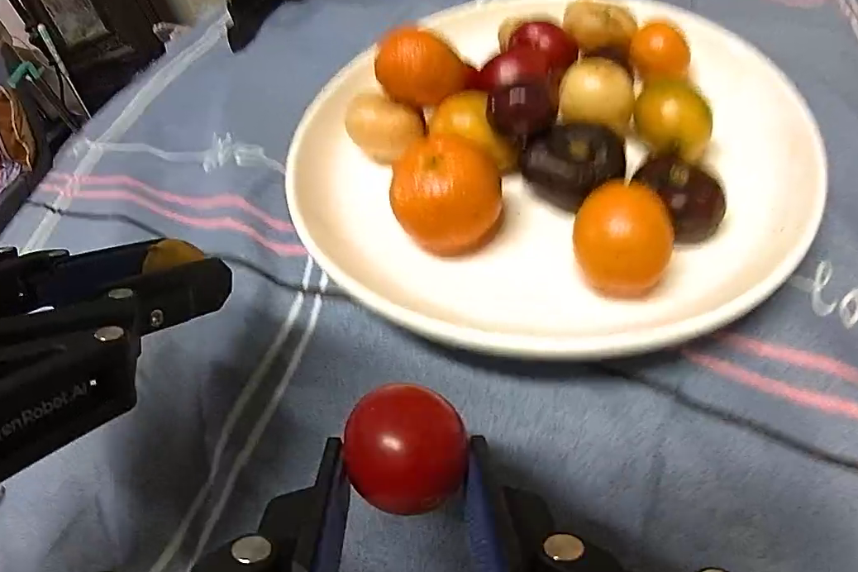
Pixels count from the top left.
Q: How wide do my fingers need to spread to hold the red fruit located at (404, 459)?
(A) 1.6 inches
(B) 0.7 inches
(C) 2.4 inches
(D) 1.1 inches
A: (D)
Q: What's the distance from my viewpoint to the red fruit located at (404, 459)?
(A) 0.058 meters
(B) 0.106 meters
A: (B)
